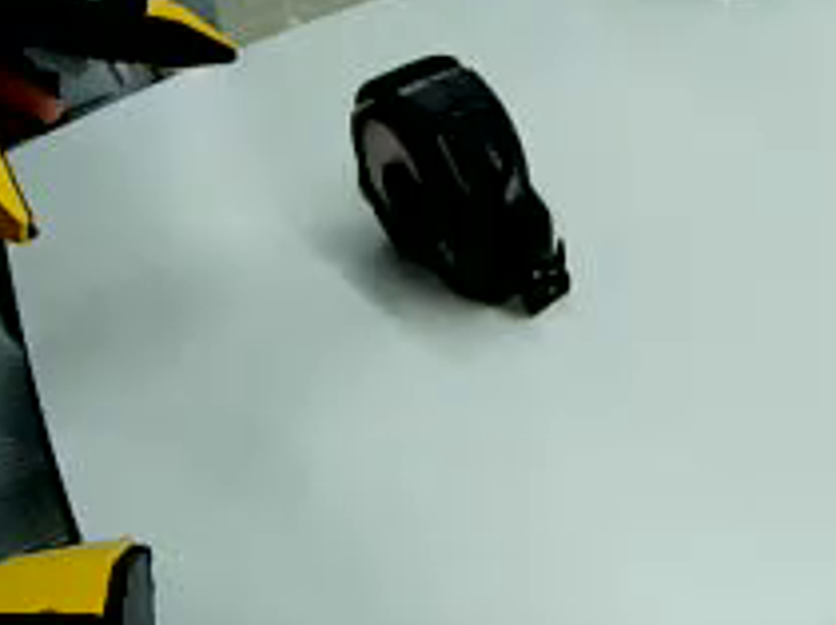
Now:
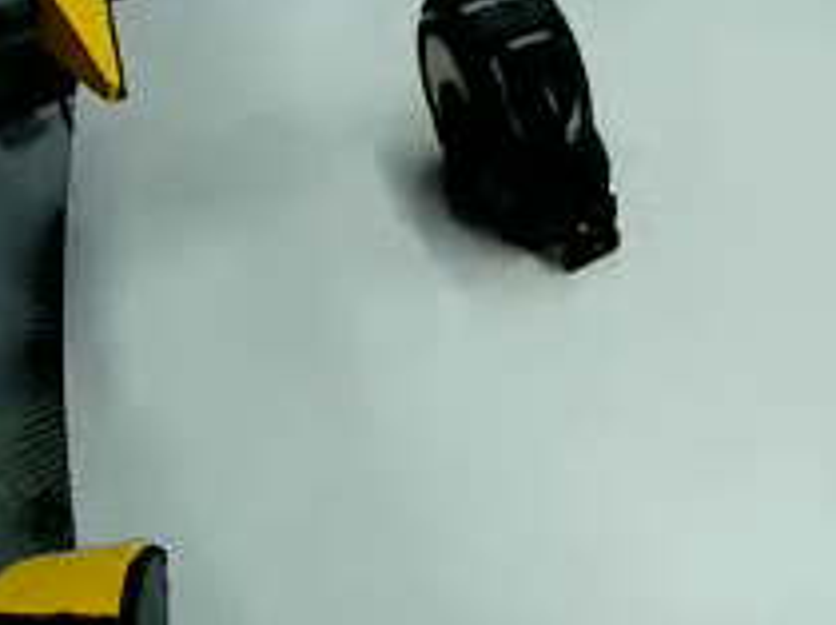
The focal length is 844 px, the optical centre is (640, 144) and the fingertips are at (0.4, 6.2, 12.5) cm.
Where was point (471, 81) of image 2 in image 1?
[419, 156]
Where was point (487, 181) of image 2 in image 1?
[443, 245]
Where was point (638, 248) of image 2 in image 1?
[587, 291]
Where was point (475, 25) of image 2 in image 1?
[415, 105]
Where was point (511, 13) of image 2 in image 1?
[445, 90]
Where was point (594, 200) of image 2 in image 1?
[543, 251]
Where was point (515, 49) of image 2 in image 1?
[457, 119]
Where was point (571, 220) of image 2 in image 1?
[525, 271]
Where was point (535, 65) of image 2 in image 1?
[476, 131]
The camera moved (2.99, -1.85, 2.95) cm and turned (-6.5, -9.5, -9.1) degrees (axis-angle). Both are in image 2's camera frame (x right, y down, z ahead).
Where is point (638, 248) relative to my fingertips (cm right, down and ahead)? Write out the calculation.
In image 1: (587, 291)
Lens distortion: small
Without the rotation = (587, 291) rotated by (6.5, 9.5, 9.1) degrees = (712, 195)
Disparity in x = 712 - 638 = 74 px
Pixels from centre = 712 - 640 = 72 px
Depth = (focal length * move right - pixels from centre * move ahead) / disparity = (844 * 2.99 - 72 * 2.95) / 74 = (2523.56 - 212.4) / 74 = 2311.16 / 74 = 31.2 cm
Right of the camera = (x - centre x) * depth / focal length = (638 - 640) * 31.2 / 844 = -0.1 cm
Down from the camera = (y - centre y) * depth / focal length = (248 - 144) * 31.2 / 844 = 3.8 cm
Offset = (right, down, depth) - fingertips = (-0.1, 3.8, 31.2) - (0.4, 6.2, 12.5) = (-0.5, -2.4, 18.7) cm
If I closed now, would that point be between the fingertips? no
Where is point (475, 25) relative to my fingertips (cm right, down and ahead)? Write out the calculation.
In image 1: (415, 105)
Lens distortion: small
Without the rotation = (415, 105) rotated by (6.5, 9.5, 9.1) degrees = (574, -13)
Disparity in x = 574 - 475 = 99 px
Pixels from centre = 574 - 640 = -66 px
Depth = (focal length * move right - pixels from centre * move ahead) / disparity = (844 * 2.99 - (-66) * 2.95) / 99 = (2523.56 - (-194.7)) / 99 = 2718.26 / 99 = 27.5 cm
Right of the camera = (x - centre x) * depth / focal length = (475 - 640) * 27.5 / 844 = -5.4 cm
Down from the camera = (y - centre y) * depth / focal length = (25 - 144) * 27.5 / 844 = -3.9 cm
Offset = (right, down, depth) - fingertips = (-5.4, -3.9, 27.5) - (0.4, 6.2, 12.5) = (-5.8, -10.1, 15.0) cm
If I closed now, would that point be between the fingertips? no
